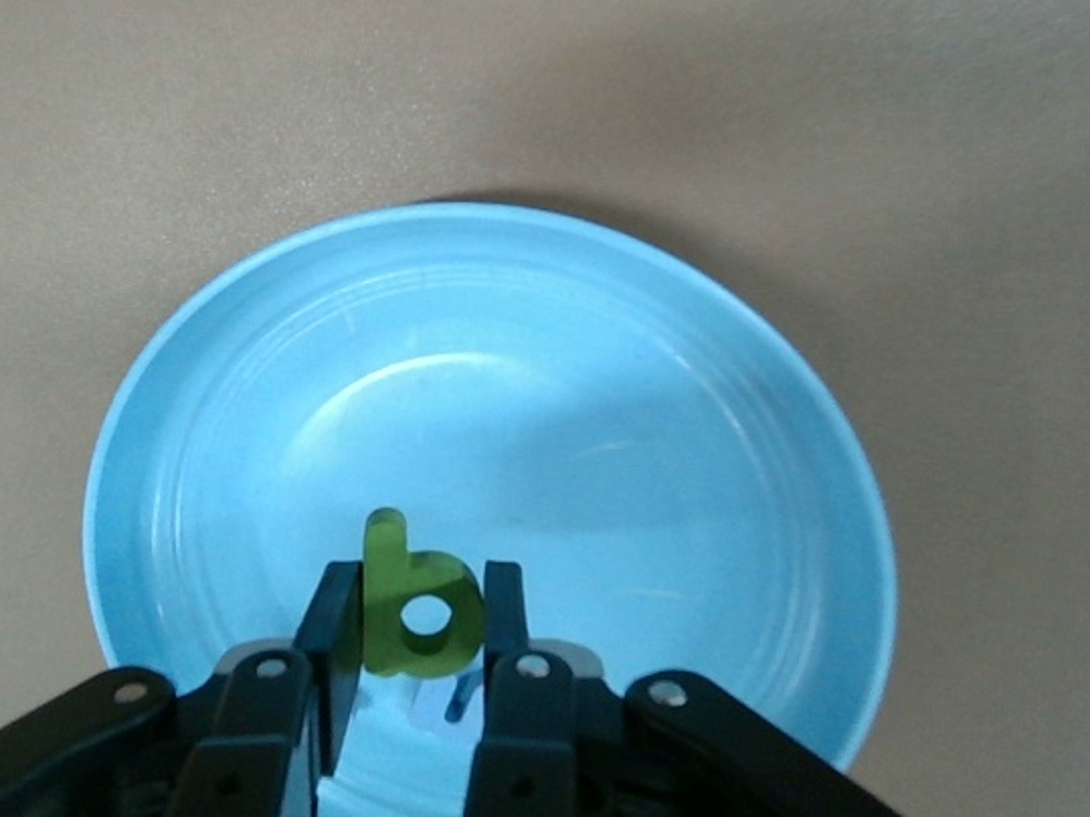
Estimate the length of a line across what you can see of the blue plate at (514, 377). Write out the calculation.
Physical size: about 18.1 cm
Edge pixels: (106, 419), (883, 511)
Size in the image = sqrt((883 - 106)^2 + (511 - 419)^2) = 782 px
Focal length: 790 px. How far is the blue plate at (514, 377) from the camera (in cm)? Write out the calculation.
Depth = focal length * physical size / size in the image = 790 * 18.1 / 782 = 18.3 cm
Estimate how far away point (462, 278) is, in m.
0.189
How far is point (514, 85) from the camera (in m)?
0.185
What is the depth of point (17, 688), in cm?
25.4
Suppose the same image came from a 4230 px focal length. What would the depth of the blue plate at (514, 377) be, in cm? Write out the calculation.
Depth = focal length * physical size / size in the image = 4230 * 18.1 / 782 = 97.9 cm
